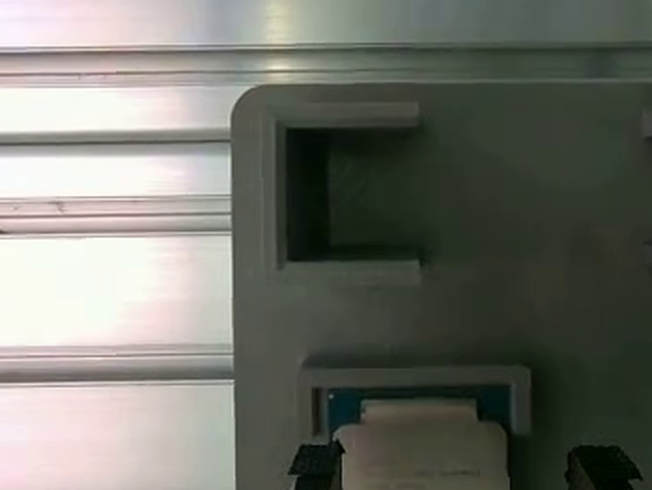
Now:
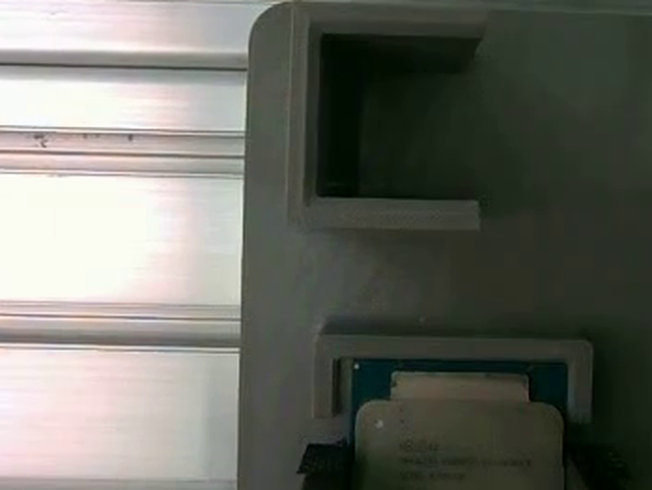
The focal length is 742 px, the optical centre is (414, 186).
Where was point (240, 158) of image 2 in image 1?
[229, 218]
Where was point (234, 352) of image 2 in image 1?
[229, 383]
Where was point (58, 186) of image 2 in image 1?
[74, 246]
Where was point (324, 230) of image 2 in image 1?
[301, 278]
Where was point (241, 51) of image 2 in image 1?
[227, 128]
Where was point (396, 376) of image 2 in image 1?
[365, 403]
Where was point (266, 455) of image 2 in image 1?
[259, 471]
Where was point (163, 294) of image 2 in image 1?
[167, 336]
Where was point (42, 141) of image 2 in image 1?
[59, 207]
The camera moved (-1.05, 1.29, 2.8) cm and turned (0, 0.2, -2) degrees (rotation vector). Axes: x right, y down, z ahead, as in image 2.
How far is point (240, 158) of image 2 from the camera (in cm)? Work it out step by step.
In image 1: (229, 218)
Lens distortion: small
With the camera's turn undone = (229, 218) rotated by (0, -0.2, 2) degrees = (225, 212)
Shift in y = 212 - 158 = 54 px
Pixels from centre = 212 - 186 = 26 px
Depth = (focal length * move down - pixels from centre * move ahead) / shift = (742 * 1.29 - 26 * 2.8) / 54 = (957.18 - 72.8) / 54 = 884.38 / 54 = 16.4 cm
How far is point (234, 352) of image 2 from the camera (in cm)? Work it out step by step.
In image 1: (229, 383)
Lens distortion: small
With the camera's turn undone = (229, 383) rotated by (0, -0.2, 2) degrees = (219, 377)
Shift in y = 377 - 352 = 25 px
Pixels from centre = 377 - 186 = 191 px
Depth = (focal length * move down - pixels from centre * move ahead) / shift = (742 * 1.29 - 191 * 2.8) / 25 = (957.18 - 534.8) / 25 = 422.38 / 25 = 16.9 cm
